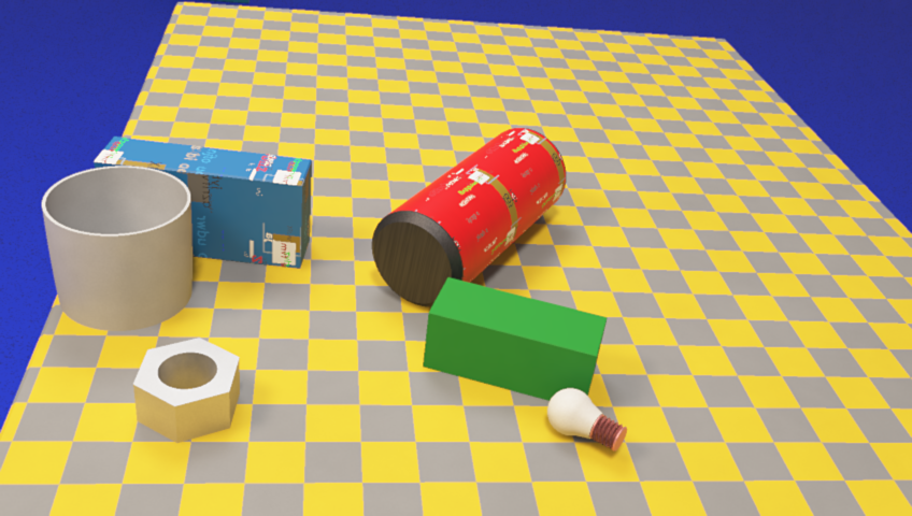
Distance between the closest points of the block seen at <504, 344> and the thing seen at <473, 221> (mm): 7
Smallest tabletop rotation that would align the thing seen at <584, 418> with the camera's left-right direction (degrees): 37
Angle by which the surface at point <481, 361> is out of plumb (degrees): 0
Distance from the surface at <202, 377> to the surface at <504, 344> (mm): 133
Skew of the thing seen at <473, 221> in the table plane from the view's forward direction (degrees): 26
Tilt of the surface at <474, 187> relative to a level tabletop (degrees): 15
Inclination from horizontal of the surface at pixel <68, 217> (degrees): 89
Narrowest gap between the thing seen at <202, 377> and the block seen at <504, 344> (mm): 84
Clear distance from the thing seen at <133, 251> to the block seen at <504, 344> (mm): 120
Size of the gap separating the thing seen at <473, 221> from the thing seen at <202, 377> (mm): 101
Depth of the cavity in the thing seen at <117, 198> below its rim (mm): 48
